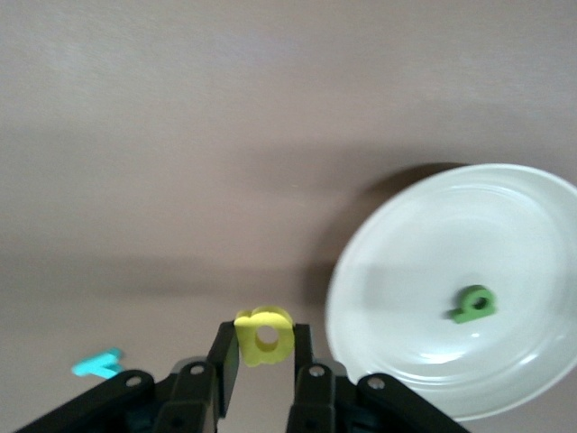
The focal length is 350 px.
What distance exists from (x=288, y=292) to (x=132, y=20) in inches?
7.84

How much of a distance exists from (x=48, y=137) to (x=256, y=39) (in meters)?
0.144

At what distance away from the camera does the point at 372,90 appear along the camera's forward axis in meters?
0.217

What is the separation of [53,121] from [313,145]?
0.163 m

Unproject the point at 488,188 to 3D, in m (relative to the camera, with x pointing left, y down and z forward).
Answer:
(-0.129, -0.019, 0.227)

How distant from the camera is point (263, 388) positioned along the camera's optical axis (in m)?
0.279

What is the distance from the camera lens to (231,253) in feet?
0.802

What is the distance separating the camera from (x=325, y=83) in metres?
0.215

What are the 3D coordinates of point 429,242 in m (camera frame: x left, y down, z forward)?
(-0.096, 0.017, 0.242)

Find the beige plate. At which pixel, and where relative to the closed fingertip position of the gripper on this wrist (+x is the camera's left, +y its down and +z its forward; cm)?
(506, 225), offset (-16.0, -5.5, 7.6)

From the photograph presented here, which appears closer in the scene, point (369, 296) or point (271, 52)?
point (271, 52)

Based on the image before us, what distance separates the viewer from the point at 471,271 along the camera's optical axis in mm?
251

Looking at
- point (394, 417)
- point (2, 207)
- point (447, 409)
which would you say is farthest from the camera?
point (447, 409)

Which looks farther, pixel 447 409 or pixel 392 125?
pixel 447 409

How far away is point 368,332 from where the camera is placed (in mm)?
257

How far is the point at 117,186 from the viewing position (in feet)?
0.747

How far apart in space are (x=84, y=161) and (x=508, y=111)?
0.903 feet

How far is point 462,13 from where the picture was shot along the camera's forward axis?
20.7cm
